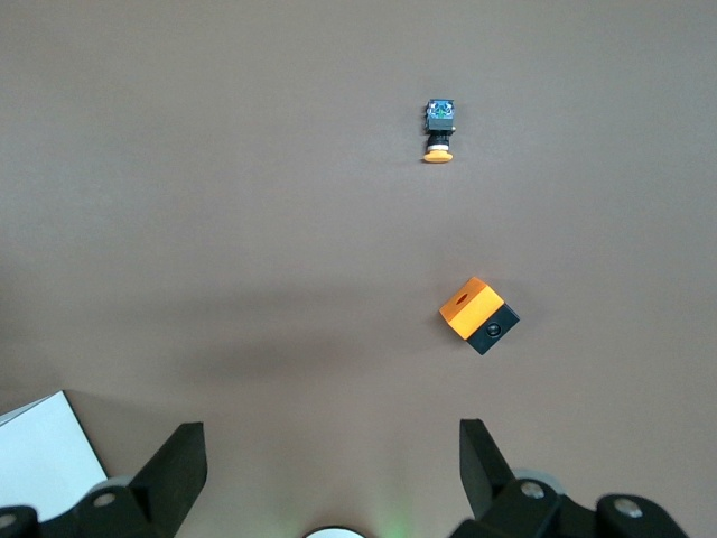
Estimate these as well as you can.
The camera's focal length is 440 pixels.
Input: Taking depth into account, what's the distance between point (445, 387) and point (381, 20), in mm?
Output: Just about 528 mm.
Input: Find the distance between point (381, 20) and the camera. In mm, please.
Output: Looks like 579 mm.
Input: Next, the distance between point (679, 189) and point (620, 355). In mm, please.
Output: Estimated: 252 mm.
